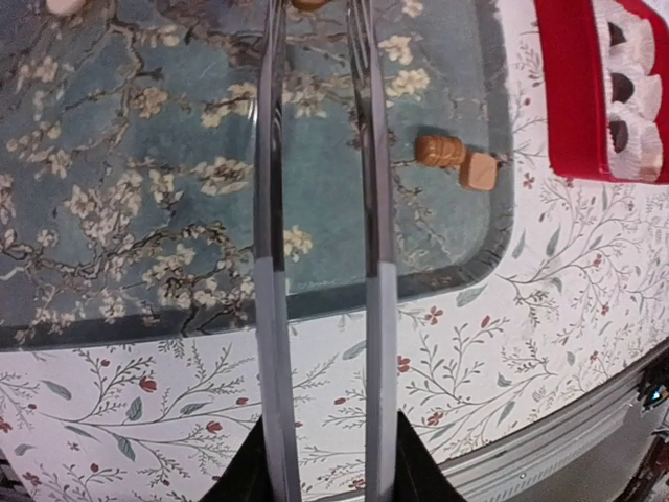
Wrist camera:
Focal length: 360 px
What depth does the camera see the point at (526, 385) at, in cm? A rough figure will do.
approx. 31 centimetres
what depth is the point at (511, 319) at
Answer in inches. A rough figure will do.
approx. 11 inches
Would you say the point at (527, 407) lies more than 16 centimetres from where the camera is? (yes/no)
yes
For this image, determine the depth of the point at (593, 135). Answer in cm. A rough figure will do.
approx. 21 centimetres
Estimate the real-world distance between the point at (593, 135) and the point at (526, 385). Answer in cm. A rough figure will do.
approx. 24 centimetres
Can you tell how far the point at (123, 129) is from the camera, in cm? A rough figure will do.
approx. 17 centimetres
